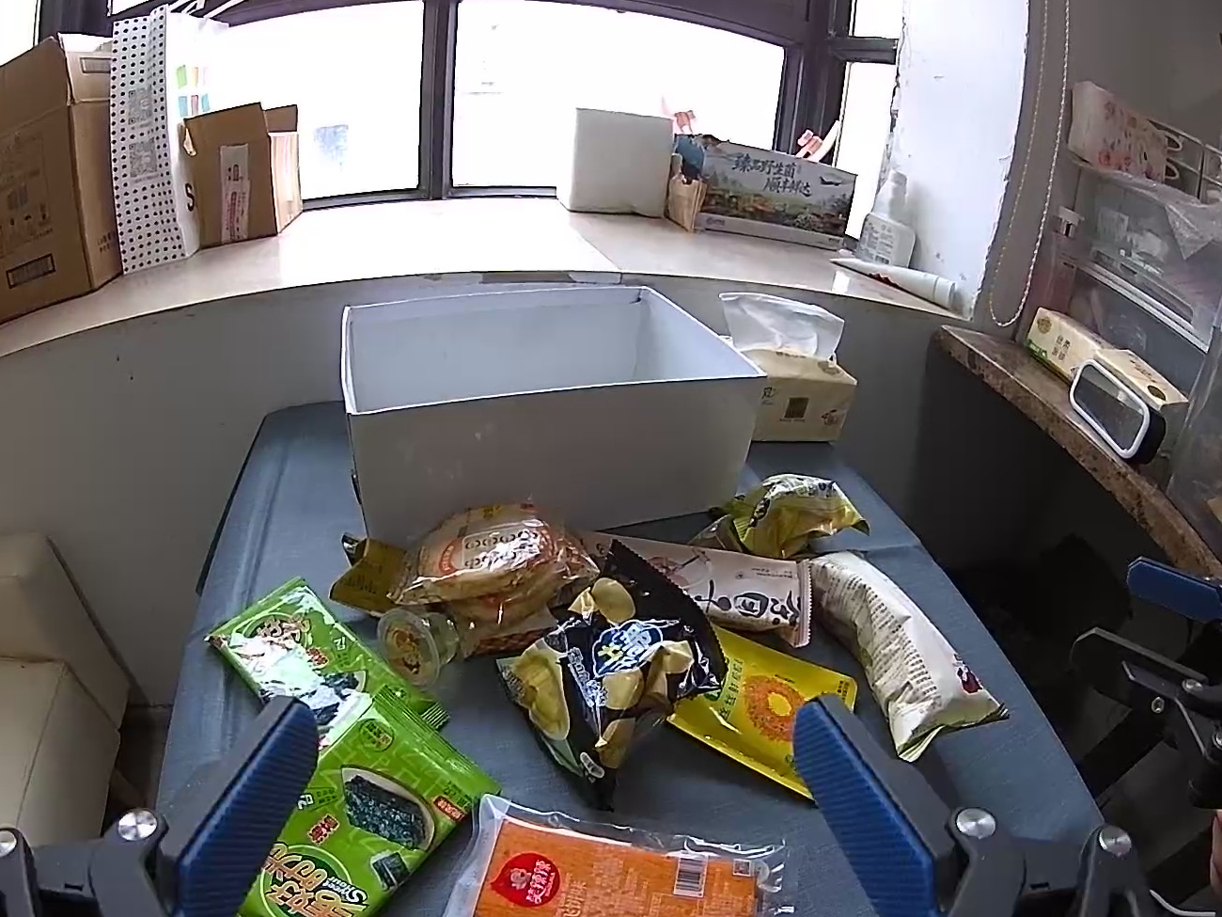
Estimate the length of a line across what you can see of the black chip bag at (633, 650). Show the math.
True size ≈ 10.5 cm
Endpoints: (542, 744), (687, 596)
Size in the image = √((687 − 542)² + (744 − 596)²) = 207 px
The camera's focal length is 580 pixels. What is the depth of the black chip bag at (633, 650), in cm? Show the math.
Depth = focal length × true size / size in the image = 580 × 10.5 / 207 = 29.4 cm
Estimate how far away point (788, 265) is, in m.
0.680
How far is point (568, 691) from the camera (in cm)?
27.2
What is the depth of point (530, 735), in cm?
29.7
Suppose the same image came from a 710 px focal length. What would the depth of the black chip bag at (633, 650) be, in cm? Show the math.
Depth = focal length × true size / size in the image = 710 × 10.5 / 207 = 36.0 cm
